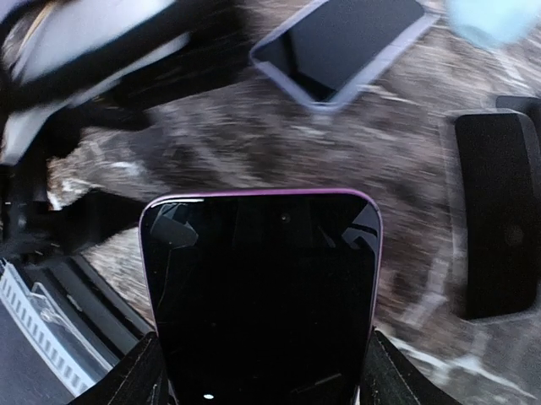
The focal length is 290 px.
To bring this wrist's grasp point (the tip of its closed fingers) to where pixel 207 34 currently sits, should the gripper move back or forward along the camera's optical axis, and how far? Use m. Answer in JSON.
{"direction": "back", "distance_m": 0.026}

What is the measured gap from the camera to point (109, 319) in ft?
0.64

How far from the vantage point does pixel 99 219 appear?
95 mm

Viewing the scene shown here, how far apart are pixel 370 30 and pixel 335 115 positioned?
0.251ft

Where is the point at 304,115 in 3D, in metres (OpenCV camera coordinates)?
(0.029, -0.061, 0.193)

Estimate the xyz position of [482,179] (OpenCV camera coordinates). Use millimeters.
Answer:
(149, -16, 157)

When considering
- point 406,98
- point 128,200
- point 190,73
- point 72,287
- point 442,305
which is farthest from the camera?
point 72,287

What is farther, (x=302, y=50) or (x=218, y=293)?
(x=302, y=50)

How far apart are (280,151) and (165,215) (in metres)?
0.12

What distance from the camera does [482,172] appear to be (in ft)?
0.52

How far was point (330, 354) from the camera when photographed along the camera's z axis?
85 mm

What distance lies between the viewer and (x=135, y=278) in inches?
7.70

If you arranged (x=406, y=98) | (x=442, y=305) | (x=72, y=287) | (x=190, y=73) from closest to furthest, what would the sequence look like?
(x=190, y=73), (x=442, y=305), (x=406, y=98), (x=72, y=287)

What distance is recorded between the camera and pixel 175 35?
6.3 centimetres

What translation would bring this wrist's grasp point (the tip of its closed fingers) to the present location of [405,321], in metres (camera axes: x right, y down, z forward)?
(0.094, 0.027, 0.071)

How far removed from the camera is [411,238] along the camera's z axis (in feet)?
0.56

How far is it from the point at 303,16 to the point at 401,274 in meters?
0.20

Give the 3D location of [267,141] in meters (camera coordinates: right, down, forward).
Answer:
(0.003, -0.042, 0.194)

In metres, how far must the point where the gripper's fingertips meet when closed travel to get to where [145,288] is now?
0.13

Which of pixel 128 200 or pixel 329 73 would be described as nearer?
pixel 128 200

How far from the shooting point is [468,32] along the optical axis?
16.5 centimetres

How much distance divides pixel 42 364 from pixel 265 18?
38.3 cm

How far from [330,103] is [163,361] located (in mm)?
171

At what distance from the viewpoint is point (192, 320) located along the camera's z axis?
8.6 cm

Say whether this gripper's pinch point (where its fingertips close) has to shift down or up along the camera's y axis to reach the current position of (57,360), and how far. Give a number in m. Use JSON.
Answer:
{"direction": "down", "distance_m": 0.095}

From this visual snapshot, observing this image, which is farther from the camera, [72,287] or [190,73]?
[72,287]

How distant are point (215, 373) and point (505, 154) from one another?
21.8 cm
